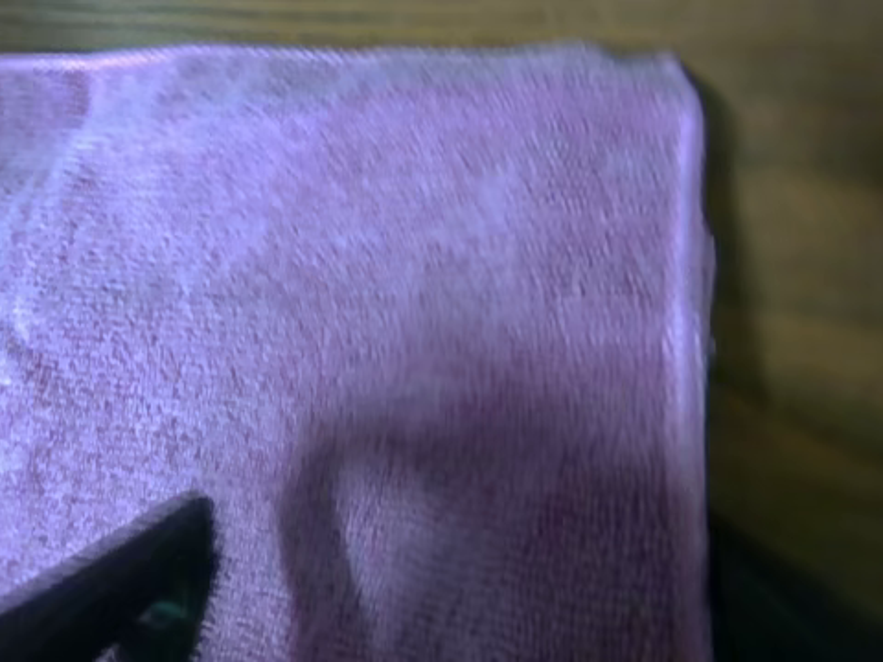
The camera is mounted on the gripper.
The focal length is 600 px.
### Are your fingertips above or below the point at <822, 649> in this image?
above

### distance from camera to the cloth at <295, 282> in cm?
~12.7 centimeters

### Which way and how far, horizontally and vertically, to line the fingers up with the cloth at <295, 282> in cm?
left: 3.1 centimeters; up: 2.7 centimeters

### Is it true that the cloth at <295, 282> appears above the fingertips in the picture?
yes

